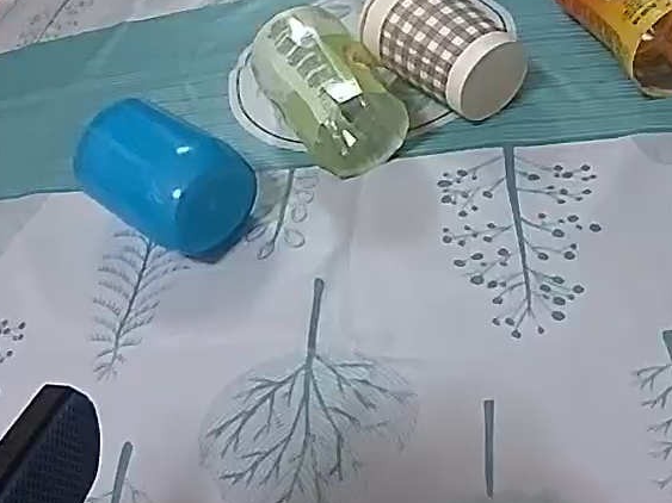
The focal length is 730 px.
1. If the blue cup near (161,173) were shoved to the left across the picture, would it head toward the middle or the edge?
the edge
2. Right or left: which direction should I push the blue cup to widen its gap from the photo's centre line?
left
